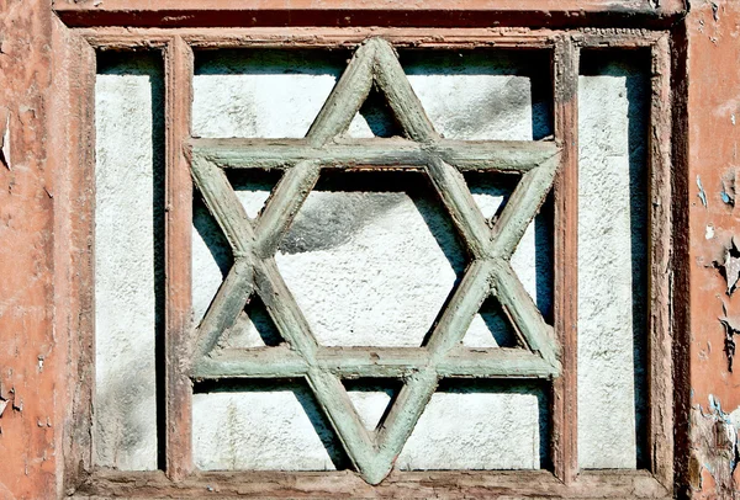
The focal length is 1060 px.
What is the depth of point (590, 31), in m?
1.007
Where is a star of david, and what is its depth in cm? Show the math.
Pixel: (459, 304)
Edge pixels: (366, 42), (378, 482)
Size in the image = √((378 - 366)² + (482 - 42)²) = 440 px
Actual size ≈ 41.9 cm
Distance from the camera = focal length × actual size / size in the image = 1060 × 41.9 / 440 = 100.9 cm
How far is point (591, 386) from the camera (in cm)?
103.3
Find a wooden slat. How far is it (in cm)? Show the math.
Pixel: (661, 272)
Edge pixels: (661, 40), (669, 487)
Size in the image = √((669 - 661)² + (487 - 40)²) = 447 px
Actual size ≈ 42.8 cm
Distance from the camera = focal length × actual size / size in the image = 1060 × 42.8 / 447 = 101.5 cm
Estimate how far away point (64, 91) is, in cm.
100.7
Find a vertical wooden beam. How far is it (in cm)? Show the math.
Pixel: (74, 238)
Edge pixels: (70, 31), (74, 485)
Size in the image = √((74 - 70)² + (485 - 31)²) = 454 px
Actual size ≈ 43.5 cm
Distance from the camera = focal length × actual size / size in the image = 1060 × 43.5 / 454 = 101.6 cm
